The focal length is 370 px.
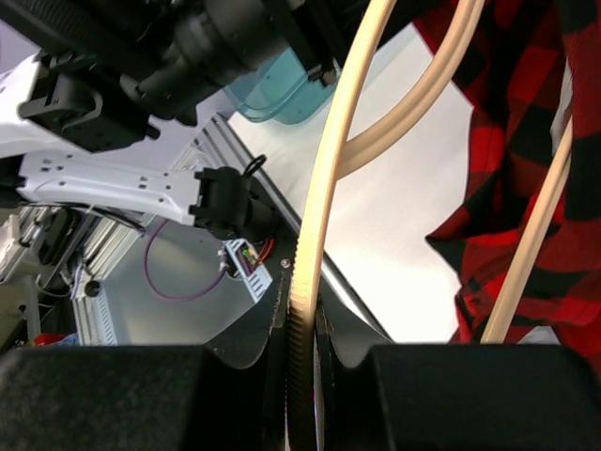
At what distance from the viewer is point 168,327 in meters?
0.673

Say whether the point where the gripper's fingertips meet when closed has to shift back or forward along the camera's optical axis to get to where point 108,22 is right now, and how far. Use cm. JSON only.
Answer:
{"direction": "forward", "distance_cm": 3.4}

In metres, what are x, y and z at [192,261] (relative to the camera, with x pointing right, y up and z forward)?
(-0.209, -0.060, 0.684)

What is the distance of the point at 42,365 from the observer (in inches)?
1.29

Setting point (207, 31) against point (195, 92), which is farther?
point (195, 92)

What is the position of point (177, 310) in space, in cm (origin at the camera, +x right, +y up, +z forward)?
(-23.1, -14.8, 67.1)

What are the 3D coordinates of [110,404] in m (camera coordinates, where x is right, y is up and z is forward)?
(-0.016, -0.015, 0.031)

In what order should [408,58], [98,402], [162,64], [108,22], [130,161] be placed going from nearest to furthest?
[98,402] → [108,22] → [162,64] → [408,58] → [130,161]

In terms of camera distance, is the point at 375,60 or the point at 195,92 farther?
the point at 375,60

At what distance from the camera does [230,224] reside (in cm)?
48.1

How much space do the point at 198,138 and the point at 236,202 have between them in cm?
36.3

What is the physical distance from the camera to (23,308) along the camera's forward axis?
2.693 m

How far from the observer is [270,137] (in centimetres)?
65.7

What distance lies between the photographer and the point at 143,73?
0.214m

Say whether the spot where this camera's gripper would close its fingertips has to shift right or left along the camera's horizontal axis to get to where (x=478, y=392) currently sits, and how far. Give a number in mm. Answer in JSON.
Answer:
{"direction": "right", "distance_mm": 17}

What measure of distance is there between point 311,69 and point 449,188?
0.972 ft

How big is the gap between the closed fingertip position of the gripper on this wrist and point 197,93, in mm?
148

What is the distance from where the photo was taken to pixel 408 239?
460 mm

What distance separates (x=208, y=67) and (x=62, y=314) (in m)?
3.075

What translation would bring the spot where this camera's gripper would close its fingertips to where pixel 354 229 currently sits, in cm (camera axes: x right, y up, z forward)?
(7.1, 1.9, 35.9)

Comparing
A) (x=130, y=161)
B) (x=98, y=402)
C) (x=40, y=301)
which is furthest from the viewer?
(x=40, y=301)

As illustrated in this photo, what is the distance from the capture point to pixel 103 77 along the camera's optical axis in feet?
0.757

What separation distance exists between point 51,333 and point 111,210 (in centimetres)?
253.5

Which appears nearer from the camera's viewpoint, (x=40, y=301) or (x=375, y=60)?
(x=375, y=60)

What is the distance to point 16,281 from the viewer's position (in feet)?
8.873

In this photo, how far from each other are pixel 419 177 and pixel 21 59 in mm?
573

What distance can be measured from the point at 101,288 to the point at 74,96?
2.357 ft
